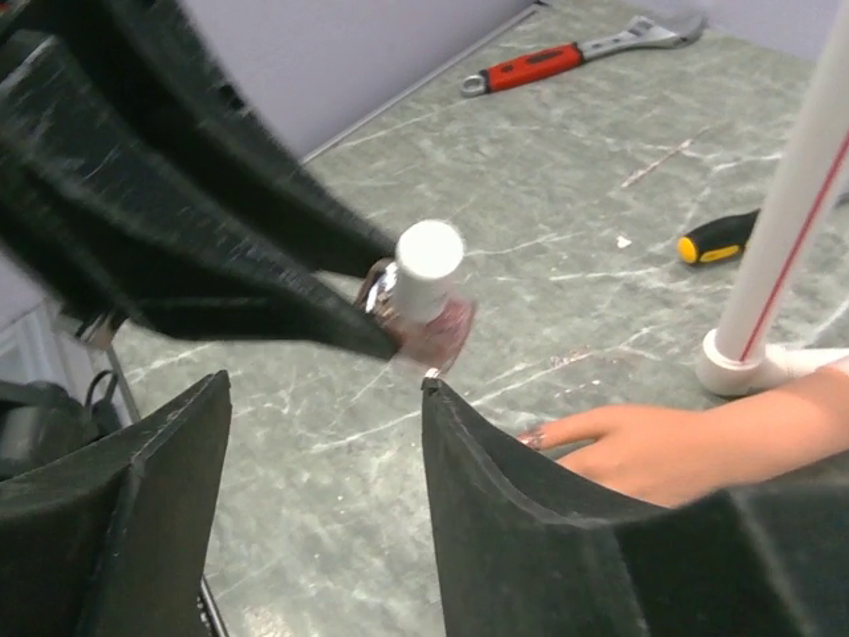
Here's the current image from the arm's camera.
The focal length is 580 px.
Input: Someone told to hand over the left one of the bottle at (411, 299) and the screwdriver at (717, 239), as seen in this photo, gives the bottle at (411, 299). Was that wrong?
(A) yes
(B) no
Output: (B) no
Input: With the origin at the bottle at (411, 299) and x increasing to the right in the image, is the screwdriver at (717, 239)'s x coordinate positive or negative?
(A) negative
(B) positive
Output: (B) positive
